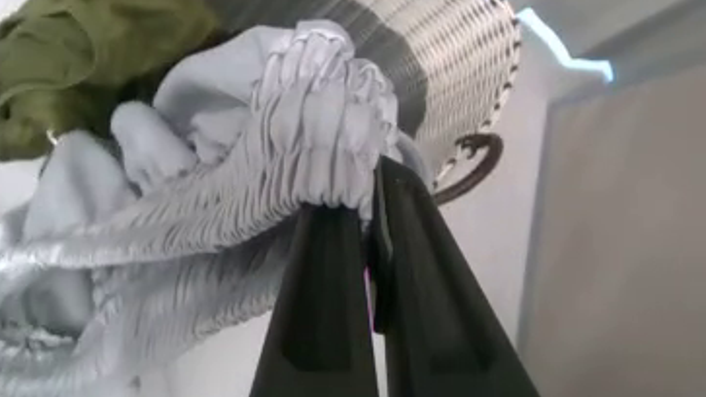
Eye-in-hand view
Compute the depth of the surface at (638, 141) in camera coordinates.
1.238 meters.

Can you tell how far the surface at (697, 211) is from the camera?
1.084 meters.

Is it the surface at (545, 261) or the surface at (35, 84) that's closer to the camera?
The surface at (35, 84).

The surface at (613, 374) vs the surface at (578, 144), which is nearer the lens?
The surface at (613, 374).

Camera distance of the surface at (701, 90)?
1.185 meters.

